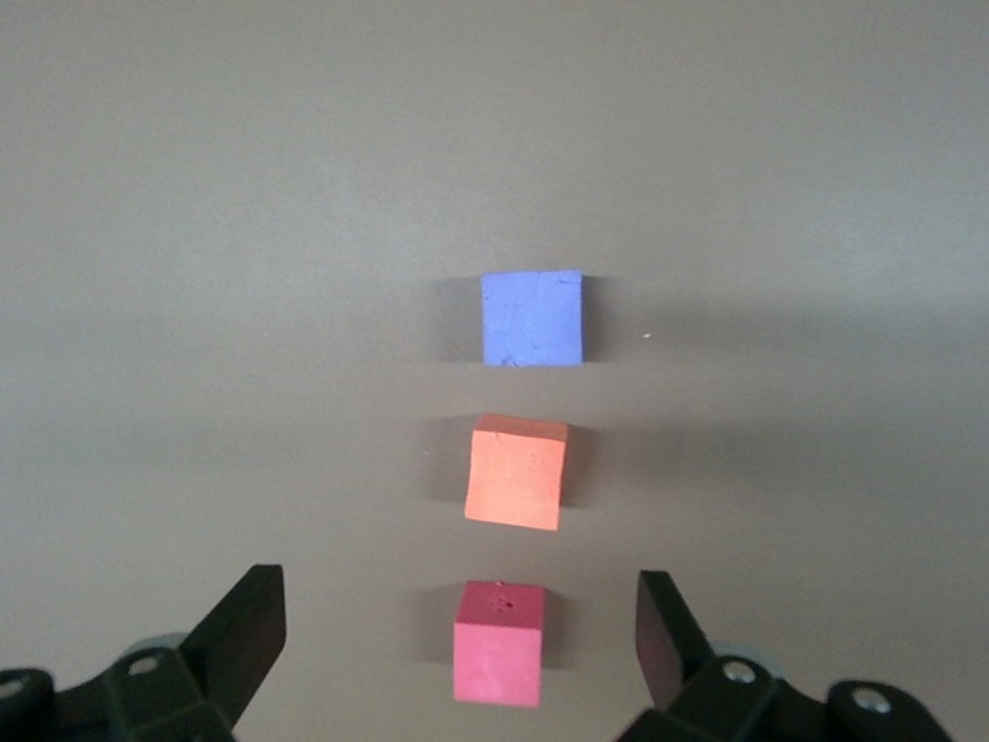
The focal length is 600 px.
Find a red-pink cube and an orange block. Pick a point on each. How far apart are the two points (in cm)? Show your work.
Red-pink cube: at (498, 663), depth: about 41.1 cm
Orange block: at (518, 472), depth: about 38.8 cm
Difference in the image plane: about 13.7 cm
Depth difference = 41.1 - 38.8 = 2.3 cm
Straight-line distance = sqrt(difference in the image plane^2 + depth difference^2) = sqrt(13.7^2 + 2.3^2) = 13.9 cm
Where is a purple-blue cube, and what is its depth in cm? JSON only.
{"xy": [533, 317], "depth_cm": 37.2}
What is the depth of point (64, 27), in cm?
43.0
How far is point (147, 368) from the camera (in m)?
0.46
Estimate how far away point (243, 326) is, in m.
0.45
